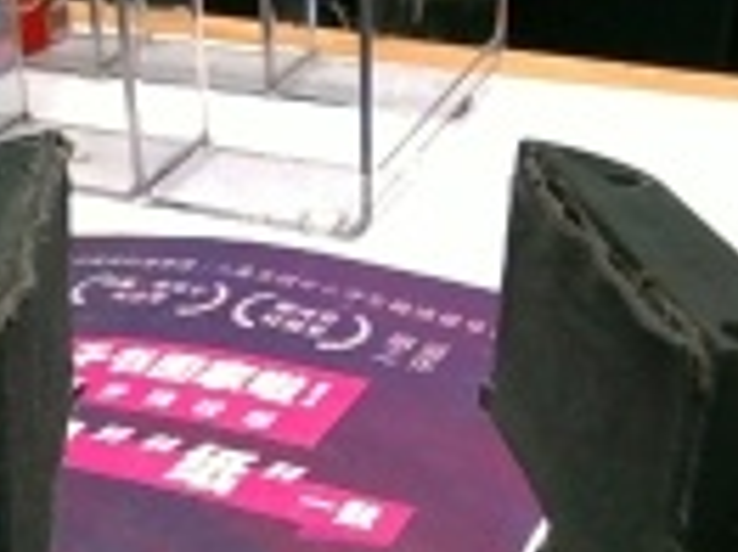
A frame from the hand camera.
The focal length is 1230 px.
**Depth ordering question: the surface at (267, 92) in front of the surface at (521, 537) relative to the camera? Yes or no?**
No

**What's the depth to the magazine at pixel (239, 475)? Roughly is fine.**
206 mm

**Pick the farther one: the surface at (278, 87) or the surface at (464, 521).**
The surface at (278, 87)

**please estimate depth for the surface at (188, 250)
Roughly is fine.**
286 mm

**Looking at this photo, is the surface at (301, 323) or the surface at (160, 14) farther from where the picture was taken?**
The surface at (160, 14)

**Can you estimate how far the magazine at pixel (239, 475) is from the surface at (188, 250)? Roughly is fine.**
92 mm

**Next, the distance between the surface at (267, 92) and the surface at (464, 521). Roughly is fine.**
305 mm

